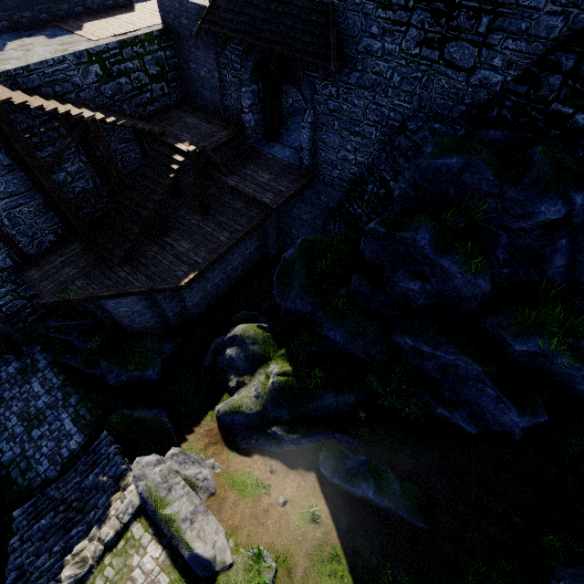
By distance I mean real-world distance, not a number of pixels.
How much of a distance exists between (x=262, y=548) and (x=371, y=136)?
13.8 meters

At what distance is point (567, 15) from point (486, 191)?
3.82m

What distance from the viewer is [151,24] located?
40.6 ft

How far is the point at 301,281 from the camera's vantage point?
11.4 m

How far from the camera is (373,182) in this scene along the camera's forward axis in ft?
37.1

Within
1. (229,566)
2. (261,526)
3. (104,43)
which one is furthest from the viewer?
(104,43)

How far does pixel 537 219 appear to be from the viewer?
695cm

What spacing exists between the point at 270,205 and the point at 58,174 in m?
8.68

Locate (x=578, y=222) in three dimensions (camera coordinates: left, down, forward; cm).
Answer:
(-696, -170, 711)

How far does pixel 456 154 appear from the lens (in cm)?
746

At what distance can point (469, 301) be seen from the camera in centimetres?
827

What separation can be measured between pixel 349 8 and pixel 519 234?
808 centimetres

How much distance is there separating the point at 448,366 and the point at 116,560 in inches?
431

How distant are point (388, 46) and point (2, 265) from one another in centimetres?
1614

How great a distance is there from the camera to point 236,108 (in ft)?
43.9

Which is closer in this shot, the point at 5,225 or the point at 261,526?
the point at 261,526

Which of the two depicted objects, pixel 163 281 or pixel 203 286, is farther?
pixel 203 286

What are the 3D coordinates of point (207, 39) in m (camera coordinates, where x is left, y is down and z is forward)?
(3.41, -10.21, 11.81)

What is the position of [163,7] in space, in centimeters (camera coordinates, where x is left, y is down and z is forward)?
(528, -1170, 1202)

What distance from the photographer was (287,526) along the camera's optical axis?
934 cm

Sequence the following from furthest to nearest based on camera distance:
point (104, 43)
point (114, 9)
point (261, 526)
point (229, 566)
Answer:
point (114, 9)
point (104, 43)
point (261, 526)
point (229, 566)

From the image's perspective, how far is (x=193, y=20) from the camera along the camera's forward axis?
38.1 feet

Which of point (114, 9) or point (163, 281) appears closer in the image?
point (163, 281)
